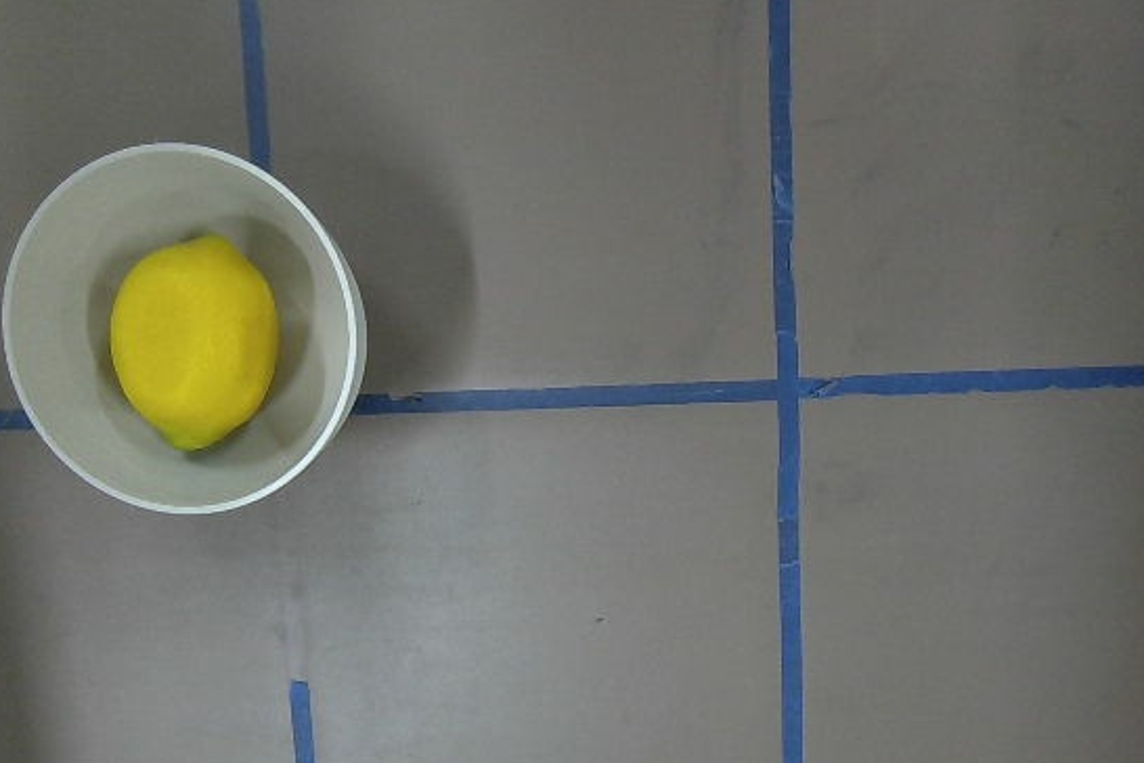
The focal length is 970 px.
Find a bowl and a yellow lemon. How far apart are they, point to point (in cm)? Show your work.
Bowl: at (137, 200), depth ≈ 41.8 cm
Yellow lemon: at (193, 309), depth ≈ 40.9 cm
Gap in the image plane ≈ 5.7 cm
Depth gap = 41.8 - 40.9 = 0.9 cm
Total distance = sqrt(gap in the image plane^2 + depth gap^2) = sqrt(5.7^2 + 0.9^2) = 5.8 cm
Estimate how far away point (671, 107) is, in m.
0.44
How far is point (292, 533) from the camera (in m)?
0.48
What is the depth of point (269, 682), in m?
0.49
